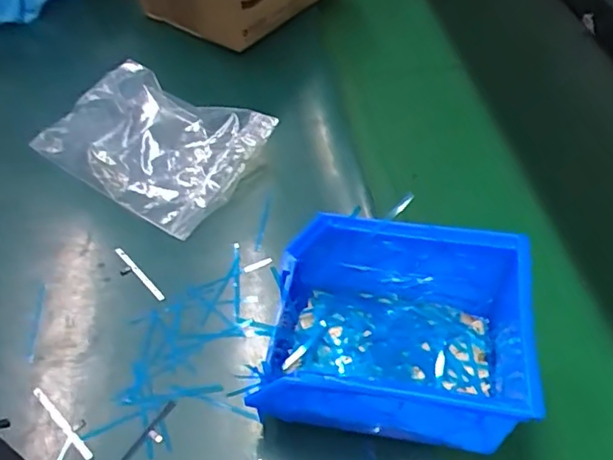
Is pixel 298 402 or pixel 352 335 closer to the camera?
pixel 298 402

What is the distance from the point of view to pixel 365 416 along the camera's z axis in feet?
0.967

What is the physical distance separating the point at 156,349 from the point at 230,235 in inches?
4.09

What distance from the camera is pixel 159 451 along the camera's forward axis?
31.4cm

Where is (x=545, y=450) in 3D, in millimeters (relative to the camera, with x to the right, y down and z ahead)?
(129, 119, 305)

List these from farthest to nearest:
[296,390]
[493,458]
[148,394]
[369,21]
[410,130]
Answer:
[369,21] → [410,130] → [148,394] → [493,458] → [296,390]

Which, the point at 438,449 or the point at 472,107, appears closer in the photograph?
the point at 438,449

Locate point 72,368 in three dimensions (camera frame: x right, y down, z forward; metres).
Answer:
(-0.146, 0.086, 0.351)

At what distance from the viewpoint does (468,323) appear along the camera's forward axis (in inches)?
13.49

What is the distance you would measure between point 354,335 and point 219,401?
8.8 centimetres

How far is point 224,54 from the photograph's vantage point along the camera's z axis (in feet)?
2.041

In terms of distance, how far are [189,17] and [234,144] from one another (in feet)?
0.920

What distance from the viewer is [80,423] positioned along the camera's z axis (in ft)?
1.077

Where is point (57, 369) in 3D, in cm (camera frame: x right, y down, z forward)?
(-15.5, 8.7, 35.1)

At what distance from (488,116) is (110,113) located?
0.394 m

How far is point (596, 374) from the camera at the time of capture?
33.3 centimetres

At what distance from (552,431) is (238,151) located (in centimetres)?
28.8

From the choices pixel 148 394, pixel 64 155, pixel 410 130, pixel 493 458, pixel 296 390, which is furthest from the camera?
pixel 410 130

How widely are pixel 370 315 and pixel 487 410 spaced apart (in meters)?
0.104

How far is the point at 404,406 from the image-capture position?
0.273m

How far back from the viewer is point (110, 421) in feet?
1.075

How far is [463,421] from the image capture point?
267 mm

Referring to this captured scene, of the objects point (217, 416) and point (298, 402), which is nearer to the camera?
point (298, 402)
